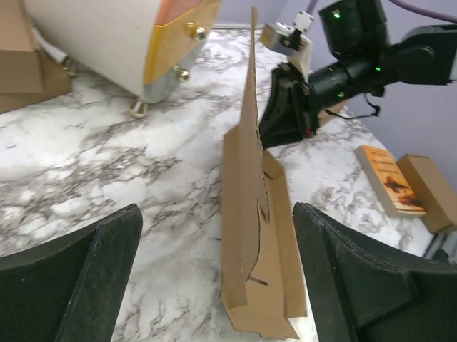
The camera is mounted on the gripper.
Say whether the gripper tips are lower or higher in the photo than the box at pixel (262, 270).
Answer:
Higher.
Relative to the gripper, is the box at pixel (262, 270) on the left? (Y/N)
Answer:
N.
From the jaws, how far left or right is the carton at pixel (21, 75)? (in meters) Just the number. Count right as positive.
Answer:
-0.241
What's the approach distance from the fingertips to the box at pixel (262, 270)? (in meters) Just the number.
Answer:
0.061
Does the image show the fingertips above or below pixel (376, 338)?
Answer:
Above.
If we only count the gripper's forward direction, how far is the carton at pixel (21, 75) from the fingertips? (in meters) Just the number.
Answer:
0.225
